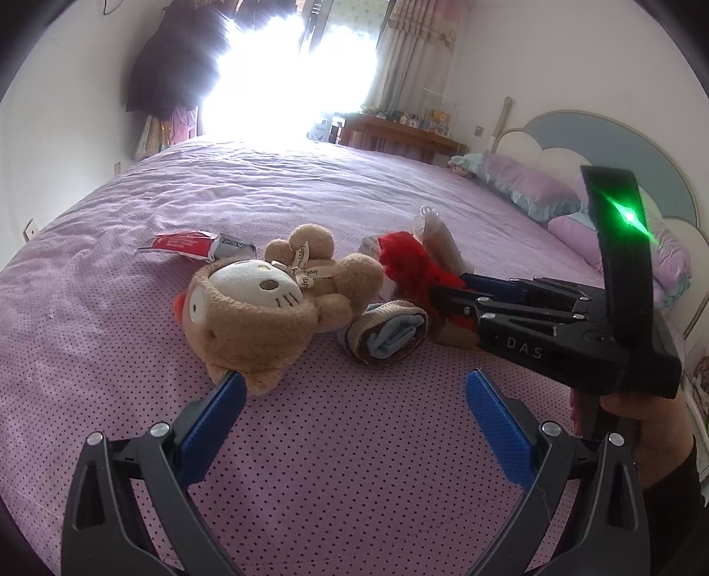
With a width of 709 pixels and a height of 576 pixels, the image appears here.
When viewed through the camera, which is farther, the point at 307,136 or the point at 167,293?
the point at 307,136

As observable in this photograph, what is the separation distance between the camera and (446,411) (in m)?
0.159

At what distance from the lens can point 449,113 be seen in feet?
6.597

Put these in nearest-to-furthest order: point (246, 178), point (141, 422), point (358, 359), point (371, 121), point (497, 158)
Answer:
1. point (141, 422)
2. point (358, 359)
3. point (246, 178)
4. point (497, 158)
5. point (371, 121)

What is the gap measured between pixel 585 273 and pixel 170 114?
2.431m

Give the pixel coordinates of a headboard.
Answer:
[598, 133]

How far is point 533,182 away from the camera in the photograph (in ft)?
3.278

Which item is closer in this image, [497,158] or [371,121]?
[497,158]

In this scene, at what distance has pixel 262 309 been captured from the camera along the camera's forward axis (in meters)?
0.124

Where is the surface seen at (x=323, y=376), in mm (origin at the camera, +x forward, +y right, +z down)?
(162, -20, 49)

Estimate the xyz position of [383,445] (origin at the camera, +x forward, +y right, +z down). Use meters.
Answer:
(0.132, 0.015, 0.081)

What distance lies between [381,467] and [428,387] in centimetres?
7.0

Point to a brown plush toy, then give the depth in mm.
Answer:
[266,305], 126 mm

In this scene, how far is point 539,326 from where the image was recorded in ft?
0.376

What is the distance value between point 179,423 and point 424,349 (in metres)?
0.175

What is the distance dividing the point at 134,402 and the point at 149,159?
0.771 m

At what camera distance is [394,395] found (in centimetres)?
16.3

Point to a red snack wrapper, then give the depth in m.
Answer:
[184, 243], 0.165 m

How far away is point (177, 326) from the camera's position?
6.22 inches

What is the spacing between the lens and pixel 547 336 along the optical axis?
100 mm
